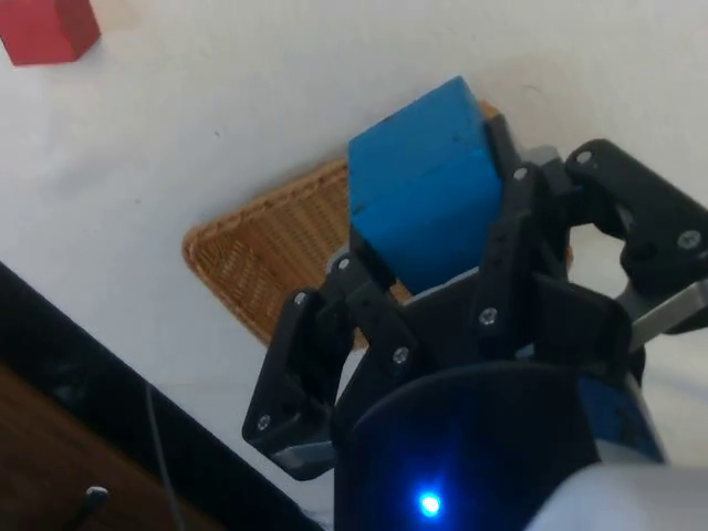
Input: I want to know how far the surface at (x=148, y=103) is from the camera. In centimetres, please. No need to be exact. Format: JSON
Output: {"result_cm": 55}
Input: Check whether the distance from the camera to the surface at (x=136, y=247) is below 200 centimetres. Format: JSON
Output: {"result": true}
Input: Out of the surface at (x=158, y=169) and the surface at (x=145, y=462), which one is the farther away? Format: JSON
Output: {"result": "surface at (x=145, y=462)"}
Input: Length of the straight line joining the surface at (x=158, y=169) and the surface at (x=136, y=247)? In centimetres, please. No need to be exact. Format: JSON
Output: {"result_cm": 10}
Input: From where this photo was taken, how far away is the surface at (x=114, y=361)? In centimetres, please. No need to be exact. Format: JSON
Output: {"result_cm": 88}
